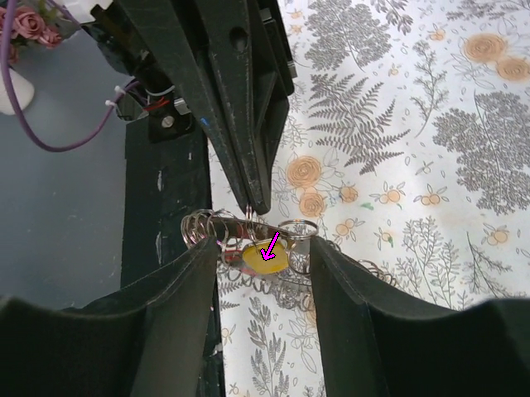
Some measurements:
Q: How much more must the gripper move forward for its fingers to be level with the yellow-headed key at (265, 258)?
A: 0.012 m
